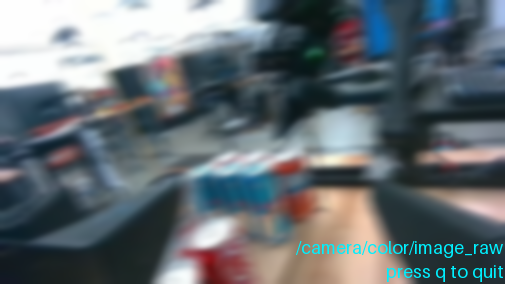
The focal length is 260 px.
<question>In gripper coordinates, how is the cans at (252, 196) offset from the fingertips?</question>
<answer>1 centimetre left, 16 centimetres down, 25 centimetres forward.</answer>
